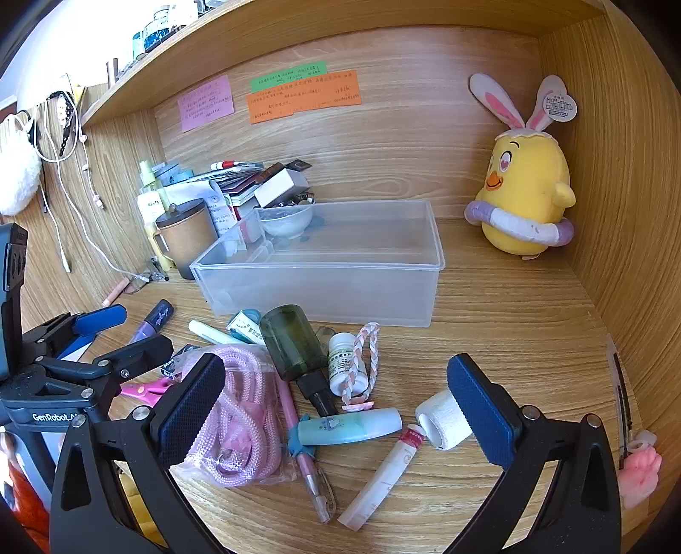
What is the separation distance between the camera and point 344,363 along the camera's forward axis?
0.624 feet

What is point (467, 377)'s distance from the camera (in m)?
0.08

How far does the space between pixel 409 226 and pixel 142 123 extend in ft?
2.00

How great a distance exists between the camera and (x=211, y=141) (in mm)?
446

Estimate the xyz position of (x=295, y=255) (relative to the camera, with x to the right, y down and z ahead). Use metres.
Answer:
(-0.061, -0.042, 0.396)

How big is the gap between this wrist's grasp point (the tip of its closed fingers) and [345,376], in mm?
60

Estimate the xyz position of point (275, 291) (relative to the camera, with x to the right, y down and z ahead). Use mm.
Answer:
(-60, 8, 258)

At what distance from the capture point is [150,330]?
0.28 metres

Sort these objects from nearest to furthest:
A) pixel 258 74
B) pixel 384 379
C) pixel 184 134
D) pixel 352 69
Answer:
pixel 384 379 → pixel 352 69 → pixel 258 74 → pixel 184 134

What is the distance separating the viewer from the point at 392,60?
0.29m

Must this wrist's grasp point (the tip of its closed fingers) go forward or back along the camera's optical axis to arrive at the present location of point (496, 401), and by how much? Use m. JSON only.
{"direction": "back", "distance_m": 0.063}

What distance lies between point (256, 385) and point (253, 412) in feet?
0.08

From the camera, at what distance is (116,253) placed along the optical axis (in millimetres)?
398

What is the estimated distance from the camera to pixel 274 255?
15.93 inches

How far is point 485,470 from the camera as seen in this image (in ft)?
0.40

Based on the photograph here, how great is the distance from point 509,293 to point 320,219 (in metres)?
0.27

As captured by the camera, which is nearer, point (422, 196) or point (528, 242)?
point (528, 242)

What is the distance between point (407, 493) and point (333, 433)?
2.64 inches

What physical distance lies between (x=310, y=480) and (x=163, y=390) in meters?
0.17

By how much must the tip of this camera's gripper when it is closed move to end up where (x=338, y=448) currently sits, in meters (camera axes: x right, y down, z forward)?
(0.001, 0.081, 0.032)

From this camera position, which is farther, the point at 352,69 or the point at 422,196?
the point at 422,196

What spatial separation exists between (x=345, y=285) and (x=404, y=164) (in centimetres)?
28.2

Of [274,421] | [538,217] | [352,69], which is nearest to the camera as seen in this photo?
[274,421]

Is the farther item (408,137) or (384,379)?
(408,137)

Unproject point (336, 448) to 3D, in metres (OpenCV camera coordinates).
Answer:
(0.001, 0.118, 0.161)

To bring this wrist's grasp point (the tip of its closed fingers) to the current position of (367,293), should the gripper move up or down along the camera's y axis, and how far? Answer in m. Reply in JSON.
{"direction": "up", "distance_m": 0.027}

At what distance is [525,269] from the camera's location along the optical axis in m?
0.28
